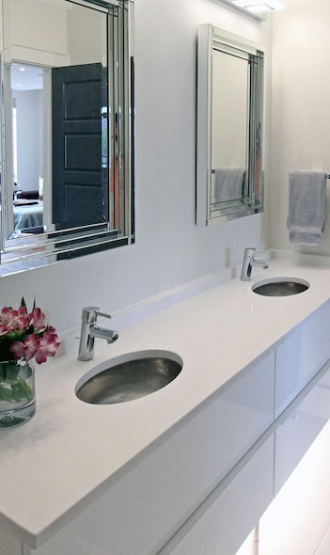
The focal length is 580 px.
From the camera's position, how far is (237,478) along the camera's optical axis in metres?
1.70

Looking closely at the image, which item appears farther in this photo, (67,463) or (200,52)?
(200,52)

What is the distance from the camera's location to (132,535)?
4.14ft

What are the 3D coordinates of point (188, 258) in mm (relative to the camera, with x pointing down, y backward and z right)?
(-79, -2355, 97)

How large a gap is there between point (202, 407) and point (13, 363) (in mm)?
478

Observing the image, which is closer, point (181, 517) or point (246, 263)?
point (181, 517)

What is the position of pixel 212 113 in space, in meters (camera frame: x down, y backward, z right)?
(-0.67, -2.36, 0.20)

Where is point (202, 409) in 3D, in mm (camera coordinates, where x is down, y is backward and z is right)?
(331, -1460, 96)

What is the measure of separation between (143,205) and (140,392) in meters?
0.70

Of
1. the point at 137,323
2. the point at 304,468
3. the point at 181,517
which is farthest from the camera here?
the point at 304,468

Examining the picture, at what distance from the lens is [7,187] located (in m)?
1.50

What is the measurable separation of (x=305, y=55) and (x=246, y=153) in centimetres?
64

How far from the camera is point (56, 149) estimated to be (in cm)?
166

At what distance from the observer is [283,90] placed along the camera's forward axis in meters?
2.94

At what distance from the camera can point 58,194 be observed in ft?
5.50

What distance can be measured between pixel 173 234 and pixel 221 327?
1.53ft

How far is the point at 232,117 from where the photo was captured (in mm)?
2532

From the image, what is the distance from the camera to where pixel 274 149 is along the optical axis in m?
3.02

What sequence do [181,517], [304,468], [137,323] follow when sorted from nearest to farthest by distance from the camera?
[181,517] < [137,323] < [304,468]

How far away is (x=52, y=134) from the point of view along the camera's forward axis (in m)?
1.63

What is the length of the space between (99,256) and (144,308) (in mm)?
295

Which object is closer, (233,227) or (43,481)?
(43,481)

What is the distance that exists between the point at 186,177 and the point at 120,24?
66 cm
